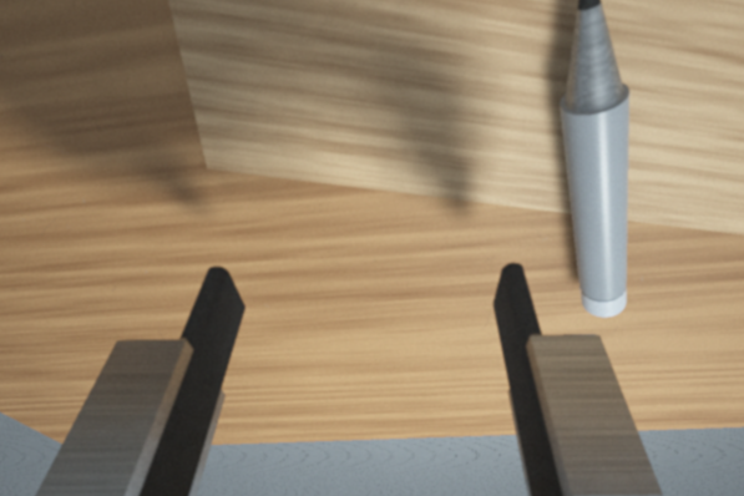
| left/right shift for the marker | 6.0 cm right |
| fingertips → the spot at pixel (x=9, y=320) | 18.1 cm |
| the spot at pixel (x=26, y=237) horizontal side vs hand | Left |
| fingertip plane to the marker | 0.9 cm |
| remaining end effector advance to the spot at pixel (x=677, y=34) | 2.4 cm |
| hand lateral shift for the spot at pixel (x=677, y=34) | 7.5 cm right |
